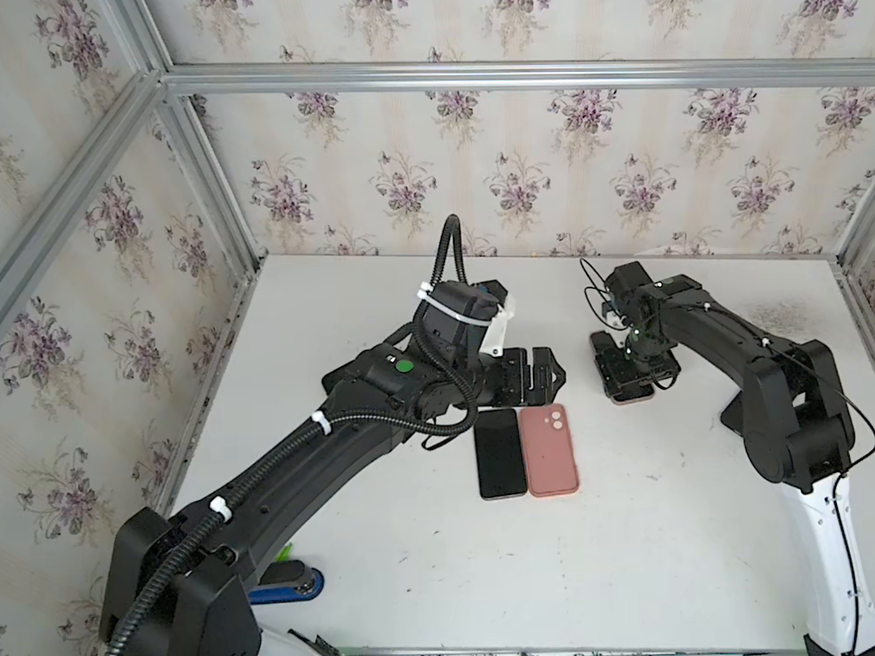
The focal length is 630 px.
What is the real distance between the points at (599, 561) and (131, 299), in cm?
77.1
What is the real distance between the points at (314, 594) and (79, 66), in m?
0.75
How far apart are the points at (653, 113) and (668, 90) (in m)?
0.04
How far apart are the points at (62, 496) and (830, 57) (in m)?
1.25
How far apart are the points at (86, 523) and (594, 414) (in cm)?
71.1
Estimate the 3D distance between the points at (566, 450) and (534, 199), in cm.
48.8
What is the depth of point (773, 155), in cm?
114.4
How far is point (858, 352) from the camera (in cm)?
111.6
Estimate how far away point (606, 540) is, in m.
0.89
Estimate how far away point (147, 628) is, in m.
0.43
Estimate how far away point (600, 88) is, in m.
1.06
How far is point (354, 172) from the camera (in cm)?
116.9
